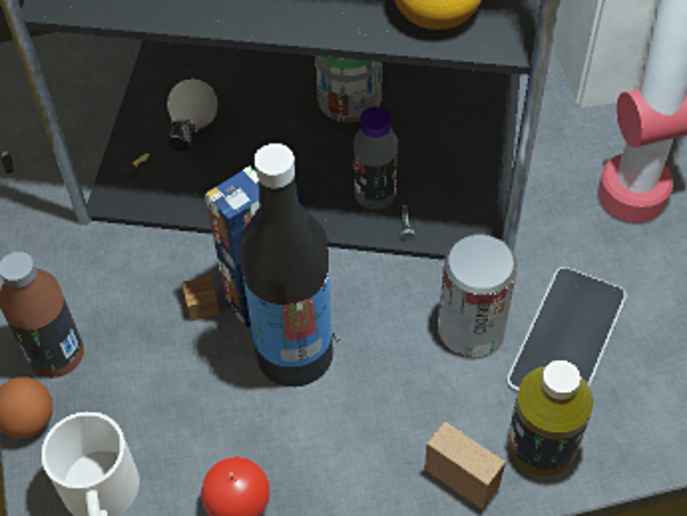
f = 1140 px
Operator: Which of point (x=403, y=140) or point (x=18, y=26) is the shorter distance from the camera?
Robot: point (x=18, y=26)
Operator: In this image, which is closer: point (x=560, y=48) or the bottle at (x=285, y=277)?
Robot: the bottle at (x=285, y=277)
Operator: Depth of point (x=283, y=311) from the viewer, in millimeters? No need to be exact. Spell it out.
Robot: nine hundred ninety millimetres
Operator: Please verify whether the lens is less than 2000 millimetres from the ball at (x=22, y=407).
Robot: yep
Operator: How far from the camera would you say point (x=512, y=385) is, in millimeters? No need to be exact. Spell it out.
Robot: one thousand ninety-three millimetres
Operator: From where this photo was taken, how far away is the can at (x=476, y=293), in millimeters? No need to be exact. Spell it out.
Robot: one thousand twenty-one millimetres
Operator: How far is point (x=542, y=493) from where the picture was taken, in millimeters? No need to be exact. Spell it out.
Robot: one thousand thirty-nine millimetres
